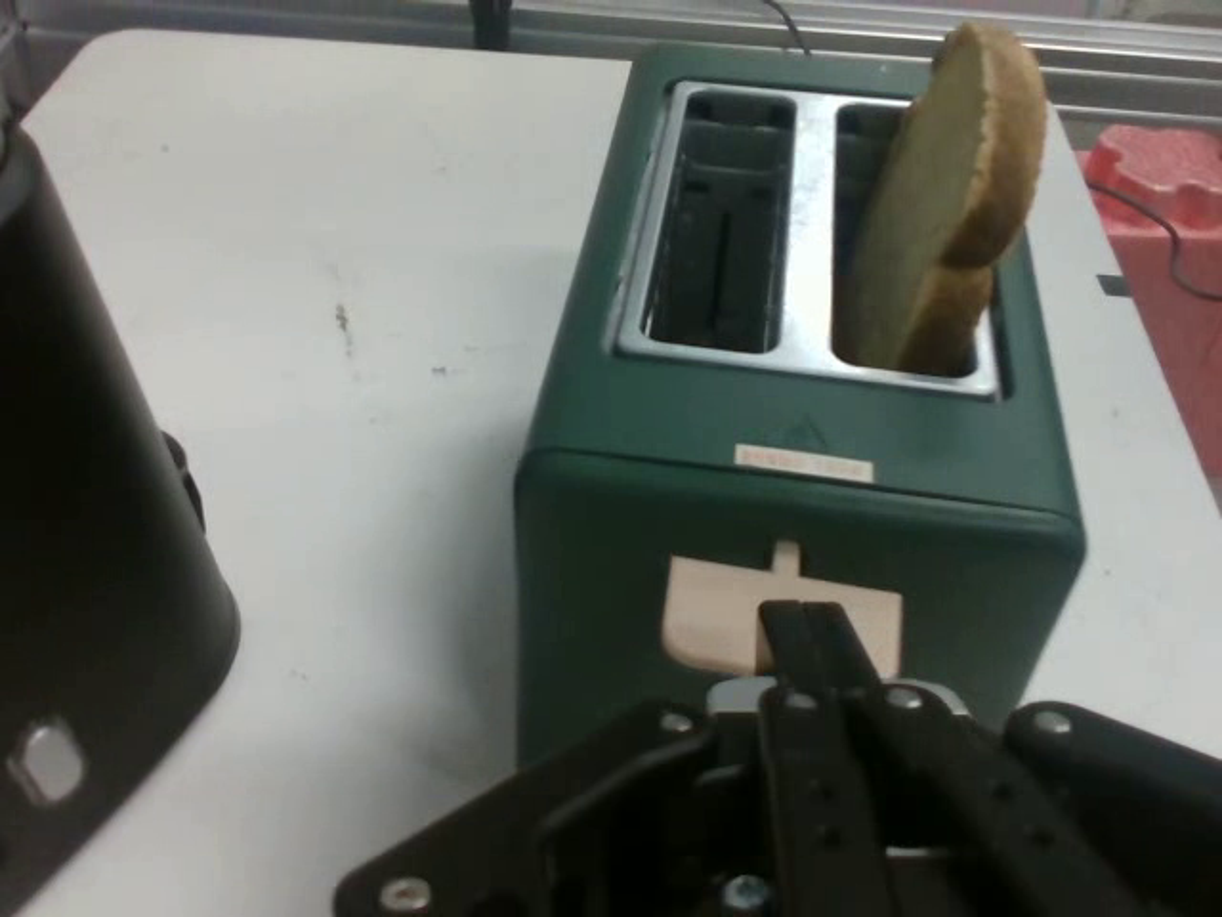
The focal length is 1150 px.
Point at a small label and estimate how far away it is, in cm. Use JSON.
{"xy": [757, 457], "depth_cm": 25.1}
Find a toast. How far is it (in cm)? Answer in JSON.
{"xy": [951, 195], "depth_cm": 26.5}
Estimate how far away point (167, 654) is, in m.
0.342
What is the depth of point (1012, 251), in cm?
31.5
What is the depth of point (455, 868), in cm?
10.8
